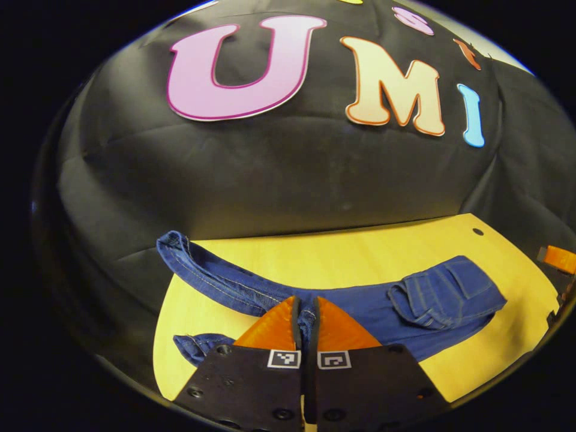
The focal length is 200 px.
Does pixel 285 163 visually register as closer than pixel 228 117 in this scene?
No

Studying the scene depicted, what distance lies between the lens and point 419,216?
54.6cm

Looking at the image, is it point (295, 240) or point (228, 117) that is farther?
point (295, 240)

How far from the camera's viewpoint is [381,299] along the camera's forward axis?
288 millimetres

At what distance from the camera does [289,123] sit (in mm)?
336

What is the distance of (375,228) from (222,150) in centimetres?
46.8

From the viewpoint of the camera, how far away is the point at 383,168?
42.2 cm

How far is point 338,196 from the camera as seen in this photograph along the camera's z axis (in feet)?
1.486

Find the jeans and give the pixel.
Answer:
[347, 300]

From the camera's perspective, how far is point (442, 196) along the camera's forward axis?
0.508 m

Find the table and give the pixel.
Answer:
(347, 252)

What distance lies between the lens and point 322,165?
1.315 feet

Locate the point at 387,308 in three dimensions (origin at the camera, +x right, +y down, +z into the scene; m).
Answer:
(0.170, 0.185, 0.268)

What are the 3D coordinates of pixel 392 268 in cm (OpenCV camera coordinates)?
(23.7, 13.8, 37.9)

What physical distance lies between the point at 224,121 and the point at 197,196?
19.7 centimetres

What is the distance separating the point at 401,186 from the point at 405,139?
0.153 metres

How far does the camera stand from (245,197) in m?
0.425

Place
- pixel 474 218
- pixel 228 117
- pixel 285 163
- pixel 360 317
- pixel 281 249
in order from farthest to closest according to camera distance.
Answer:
1. pixel 474 218
2. pixel 281 249
3. pixel 285 163
4. pixel 228 117
5. pixel 360 317

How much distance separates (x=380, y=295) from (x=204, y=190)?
1.430 ft
